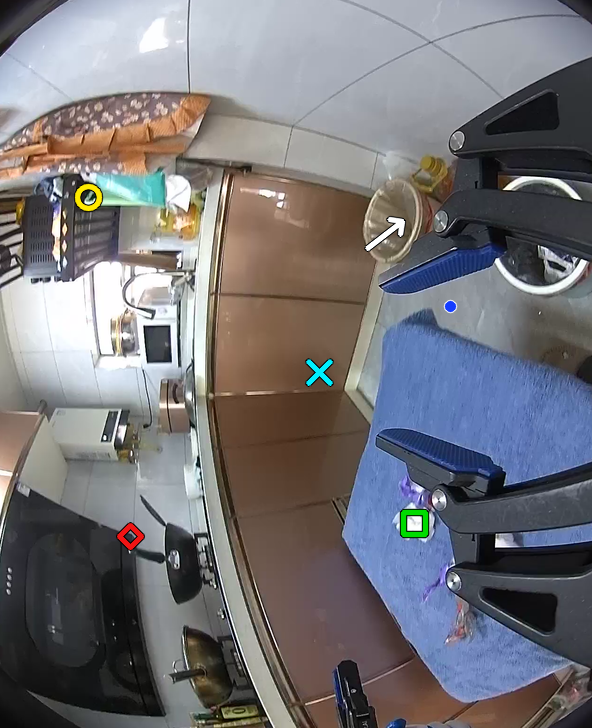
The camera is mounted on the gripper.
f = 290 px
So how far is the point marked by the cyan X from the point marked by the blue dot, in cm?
65.8

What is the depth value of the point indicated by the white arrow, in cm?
84.6

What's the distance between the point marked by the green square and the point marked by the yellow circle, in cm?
121.1

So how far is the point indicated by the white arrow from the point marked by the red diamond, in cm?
169.1

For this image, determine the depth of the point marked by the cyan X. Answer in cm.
134.1

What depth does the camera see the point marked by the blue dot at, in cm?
89.6

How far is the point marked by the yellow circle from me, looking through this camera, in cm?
64.4

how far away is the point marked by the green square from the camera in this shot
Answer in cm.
39.9

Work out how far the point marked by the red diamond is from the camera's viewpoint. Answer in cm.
99.7

